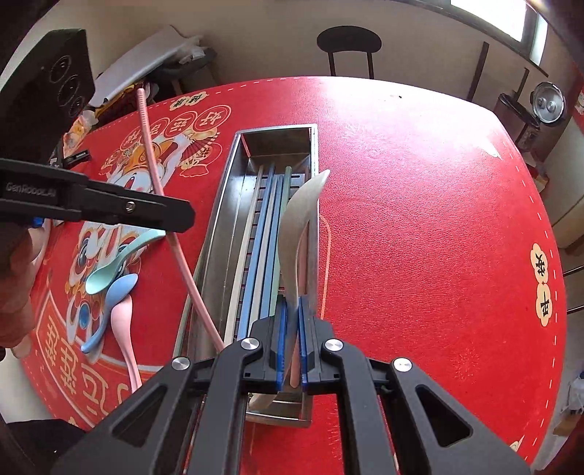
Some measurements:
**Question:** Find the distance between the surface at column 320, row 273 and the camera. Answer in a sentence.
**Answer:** Along the camera's viewing axis, the surface at column 320, row 273 is 20 cm out.

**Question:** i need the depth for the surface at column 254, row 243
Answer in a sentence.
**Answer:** As far as I can tell, the surface at column 254, row 243 is 22 cm from the camera.

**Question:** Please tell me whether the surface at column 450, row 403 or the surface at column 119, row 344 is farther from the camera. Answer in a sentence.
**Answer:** Depth comparison of the surface at column 450, row 403 and the surface at column 119, row 344: the farther is the surface at column 119, row 344.

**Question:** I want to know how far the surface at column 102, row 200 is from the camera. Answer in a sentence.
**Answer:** The camera's distance to the surface at column 102, row 200 comes out to 7 cm.

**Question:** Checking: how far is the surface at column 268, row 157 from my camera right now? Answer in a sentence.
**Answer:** The surface at column 268, row 157 has a depth from the camera of 27 cm.

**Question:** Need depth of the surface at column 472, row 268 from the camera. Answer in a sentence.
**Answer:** The surface at column 472, row 268 lies at roughly 18 cm from the camera.

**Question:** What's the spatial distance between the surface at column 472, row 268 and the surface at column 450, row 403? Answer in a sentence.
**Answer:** Going straight from the surface at column 472, row 268 to the surface at column 450, row 403 covers 20 cm.

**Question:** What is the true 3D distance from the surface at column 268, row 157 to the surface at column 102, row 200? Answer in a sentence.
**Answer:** The 3D distance between the surface at column 268, row 157 and the surface at column 102, row 200 comes to 22 cm.

